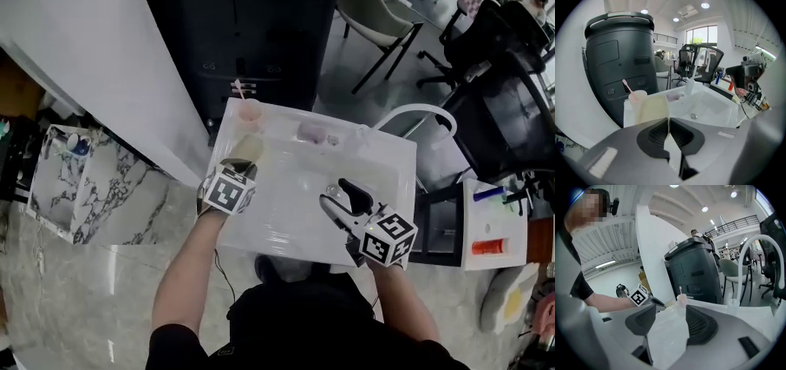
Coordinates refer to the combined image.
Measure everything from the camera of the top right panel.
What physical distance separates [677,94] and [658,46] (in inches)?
276.36

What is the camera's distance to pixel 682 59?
1264 mm

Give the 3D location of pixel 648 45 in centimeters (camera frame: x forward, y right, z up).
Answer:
(30.9, -14.8, 33.5)

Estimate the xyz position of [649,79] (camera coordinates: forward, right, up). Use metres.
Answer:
(0.423, -0.162, 0.105)

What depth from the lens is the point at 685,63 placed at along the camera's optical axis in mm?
1329

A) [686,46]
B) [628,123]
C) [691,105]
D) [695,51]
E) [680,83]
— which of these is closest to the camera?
[628,123]

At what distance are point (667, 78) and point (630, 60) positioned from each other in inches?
32.71

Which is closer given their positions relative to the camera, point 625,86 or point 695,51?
point 625,86

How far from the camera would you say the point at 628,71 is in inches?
11.47

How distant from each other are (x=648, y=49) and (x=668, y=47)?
7.385 meters

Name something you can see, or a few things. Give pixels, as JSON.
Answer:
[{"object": "dark bin", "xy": [619, 57]}]

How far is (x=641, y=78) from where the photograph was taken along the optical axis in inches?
14.68

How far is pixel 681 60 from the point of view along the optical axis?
1.275 metres

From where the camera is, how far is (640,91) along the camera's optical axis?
243 millimetres

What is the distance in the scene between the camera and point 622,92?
0.316m

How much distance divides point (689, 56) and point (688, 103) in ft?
4.292

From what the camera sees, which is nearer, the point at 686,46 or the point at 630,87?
the point at 630,87

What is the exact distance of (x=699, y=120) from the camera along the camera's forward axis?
395 millimetres
